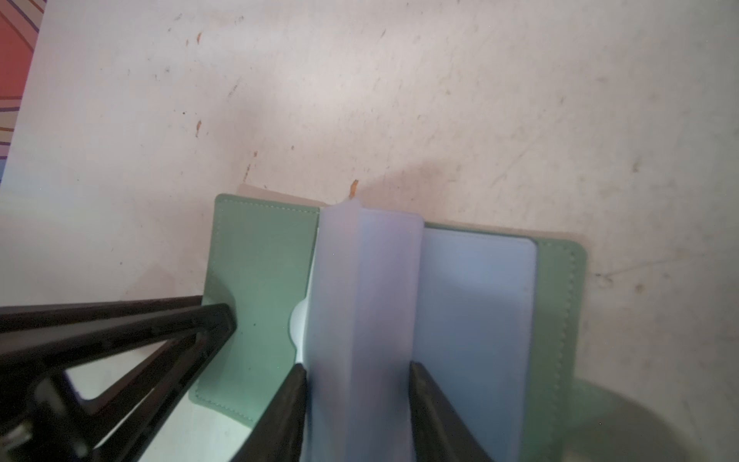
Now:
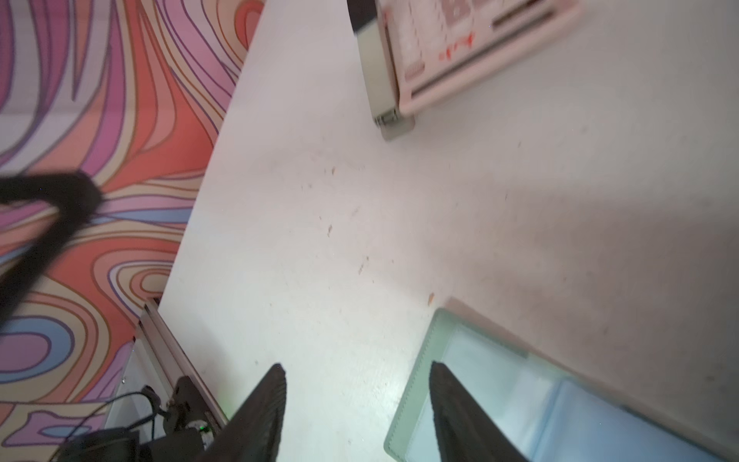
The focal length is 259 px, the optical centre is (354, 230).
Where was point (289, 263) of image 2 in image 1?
[142, 194]
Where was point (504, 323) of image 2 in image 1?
[467, 203]
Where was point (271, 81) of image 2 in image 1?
out of view
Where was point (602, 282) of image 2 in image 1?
[625, 93]
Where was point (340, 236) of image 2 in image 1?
[213, 133]
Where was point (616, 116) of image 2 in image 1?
out of view
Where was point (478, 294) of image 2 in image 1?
[424, 167]
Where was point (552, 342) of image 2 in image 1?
[548, 213]
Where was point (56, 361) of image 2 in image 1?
out of view
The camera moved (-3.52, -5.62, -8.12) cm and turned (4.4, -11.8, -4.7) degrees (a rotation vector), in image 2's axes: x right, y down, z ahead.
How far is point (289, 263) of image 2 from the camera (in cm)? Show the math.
Match in image 1: (142, 194)
Lens distortion: small
With the camera's turn undone = (142, 194) rotated by (-4.4, 11.8, 4.7) degrees = (223, 205)
Parallax in x = 223 − 289 = -66 px
Pixels from centre = 223 − 354 = -131 px
Depth = (focal length × move right − pixels from centre × move ahead) ÷ parallax = (259 × (-3.52) − (-131) × (-8.12)) ÷ (-66) = (-911.68 − 1063.72) ÷ (-66) = -1975.4 ÷ (-66) = 29.9 cm
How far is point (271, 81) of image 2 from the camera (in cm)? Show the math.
Match in image 1: out of view, so can't triangulate
Estimated depth ≈ 40.7 cm
